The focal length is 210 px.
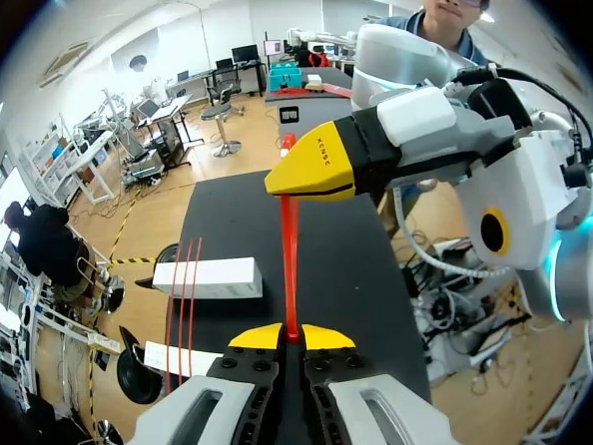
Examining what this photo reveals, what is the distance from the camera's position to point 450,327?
86.9 cm

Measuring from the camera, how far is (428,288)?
1.071m

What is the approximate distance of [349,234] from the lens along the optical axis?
0.639m

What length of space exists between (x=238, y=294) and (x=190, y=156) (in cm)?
263.0

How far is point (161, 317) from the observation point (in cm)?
120.4

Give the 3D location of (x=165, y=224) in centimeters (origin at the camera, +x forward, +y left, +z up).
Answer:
(174.9, 125.6, -0.8)

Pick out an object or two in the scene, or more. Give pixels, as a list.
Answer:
- thin red strap (291, 272)

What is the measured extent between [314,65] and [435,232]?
3.455m

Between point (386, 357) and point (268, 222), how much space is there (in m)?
0.530

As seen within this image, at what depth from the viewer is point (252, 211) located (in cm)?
71.9

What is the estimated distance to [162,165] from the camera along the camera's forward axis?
2.223 m

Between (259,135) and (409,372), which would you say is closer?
(409,372)

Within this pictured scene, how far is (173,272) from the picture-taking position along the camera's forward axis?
45.6 cm

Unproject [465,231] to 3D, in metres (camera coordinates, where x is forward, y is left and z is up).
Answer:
(1.571, -1.644, -0.064)

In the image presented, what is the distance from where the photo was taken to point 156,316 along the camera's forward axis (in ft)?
3.945

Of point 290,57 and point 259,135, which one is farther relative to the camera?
point 290,57

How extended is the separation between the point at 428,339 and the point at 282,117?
192.5 centimetres

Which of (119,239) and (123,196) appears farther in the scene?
(123,196)
